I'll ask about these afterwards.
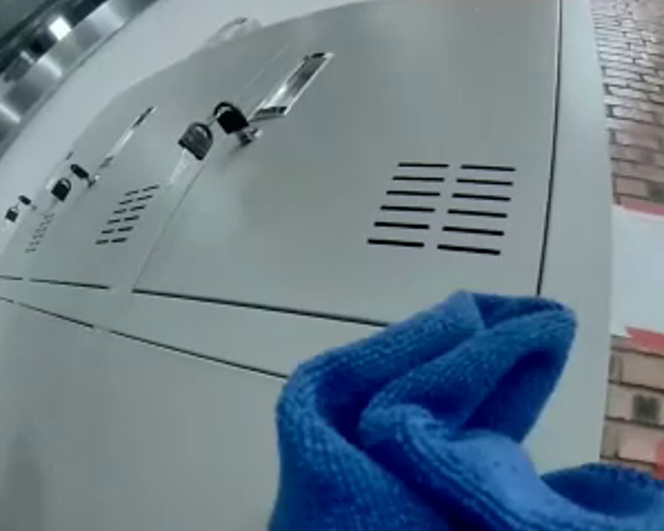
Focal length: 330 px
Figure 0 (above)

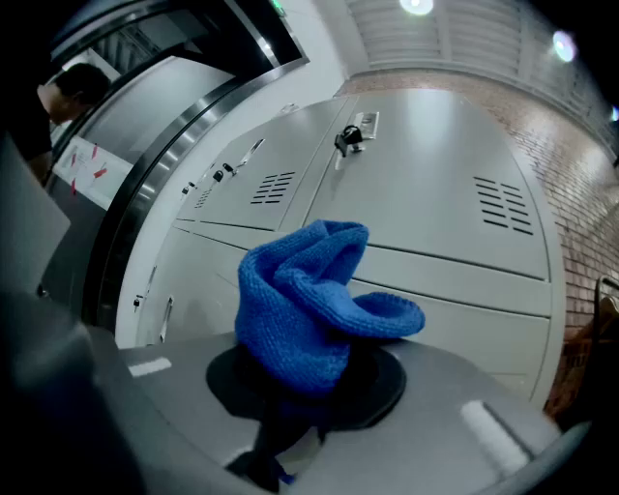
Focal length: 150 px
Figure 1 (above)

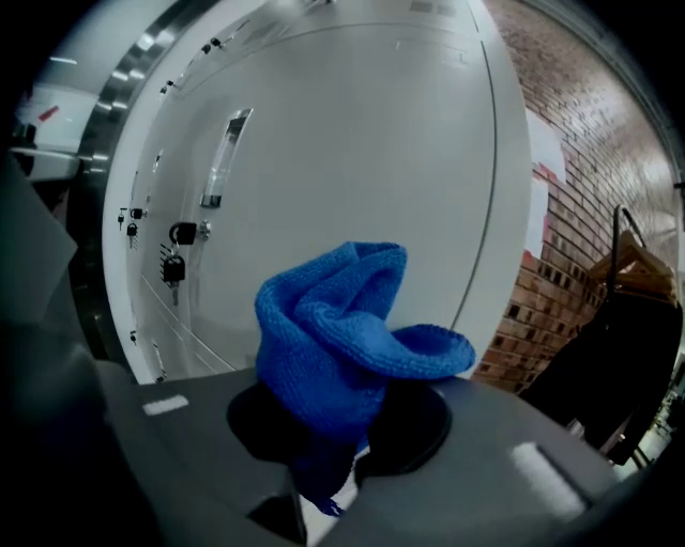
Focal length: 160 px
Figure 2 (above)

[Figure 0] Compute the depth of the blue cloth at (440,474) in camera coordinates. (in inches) roughly 2.0 inches
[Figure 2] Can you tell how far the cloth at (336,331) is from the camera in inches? roughly 2.1 inches
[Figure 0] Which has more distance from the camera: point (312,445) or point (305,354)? point (305,354)
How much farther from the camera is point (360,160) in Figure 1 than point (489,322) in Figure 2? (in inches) 3.4 inches
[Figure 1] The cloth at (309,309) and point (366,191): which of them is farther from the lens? point (366,191)
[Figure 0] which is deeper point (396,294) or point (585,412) point (396,294)
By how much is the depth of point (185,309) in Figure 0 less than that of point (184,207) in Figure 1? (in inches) 9.0 inches
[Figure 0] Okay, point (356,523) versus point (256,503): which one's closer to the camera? point (356,523)
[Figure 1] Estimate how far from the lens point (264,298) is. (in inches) roughly 2.4 inches
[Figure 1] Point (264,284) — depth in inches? roughly 2.6 inches
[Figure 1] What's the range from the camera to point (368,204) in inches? roughly 5.4 inches
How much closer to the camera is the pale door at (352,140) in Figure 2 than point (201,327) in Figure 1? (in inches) 2.9 inches
